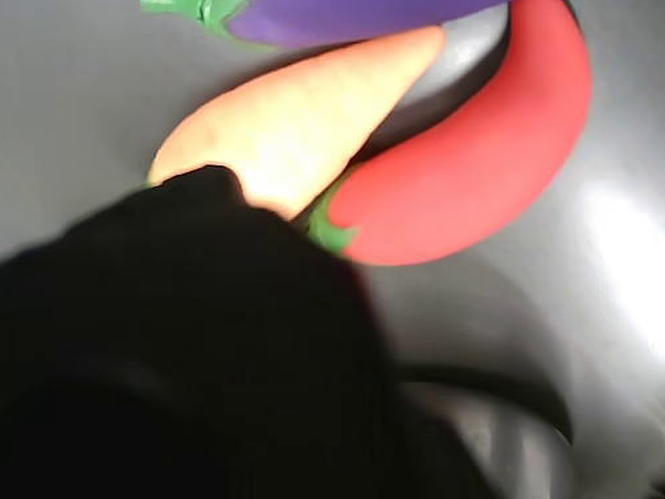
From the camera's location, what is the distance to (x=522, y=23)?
0.490 feet

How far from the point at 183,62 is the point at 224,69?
0.053 ft

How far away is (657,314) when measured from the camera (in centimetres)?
22.4

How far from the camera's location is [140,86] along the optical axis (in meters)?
0.204

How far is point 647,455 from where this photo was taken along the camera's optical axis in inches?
11.49

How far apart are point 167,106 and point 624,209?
0.181 meters

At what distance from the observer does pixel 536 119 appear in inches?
5.99

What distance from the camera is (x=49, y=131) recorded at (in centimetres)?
22.7

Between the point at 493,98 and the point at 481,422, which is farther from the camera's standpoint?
the point at 481,422

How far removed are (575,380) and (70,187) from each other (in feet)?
0.871

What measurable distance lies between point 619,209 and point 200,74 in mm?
166

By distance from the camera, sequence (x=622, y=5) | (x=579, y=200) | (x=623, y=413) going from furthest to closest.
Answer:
1. (x=623, y=413)
2. (x=579, y=200)
3. (x=622, y=5)

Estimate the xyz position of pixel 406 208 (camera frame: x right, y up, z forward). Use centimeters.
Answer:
(2.3, 1.3, 17.5)

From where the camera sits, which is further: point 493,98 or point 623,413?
point 623,413

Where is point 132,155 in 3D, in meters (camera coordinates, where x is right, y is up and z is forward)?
(-0.083, 0.040, 0.226)

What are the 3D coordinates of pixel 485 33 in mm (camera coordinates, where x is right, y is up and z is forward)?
(49, 69, 165)

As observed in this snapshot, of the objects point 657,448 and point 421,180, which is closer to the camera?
point 421,180

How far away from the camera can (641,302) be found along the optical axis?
0.222 m

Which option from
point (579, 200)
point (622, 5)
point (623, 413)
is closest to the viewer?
point (622, 5)

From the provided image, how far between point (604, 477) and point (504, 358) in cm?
14.8

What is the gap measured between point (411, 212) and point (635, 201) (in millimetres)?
94

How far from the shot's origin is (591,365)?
0.254m

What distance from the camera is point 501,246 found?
0.723ft
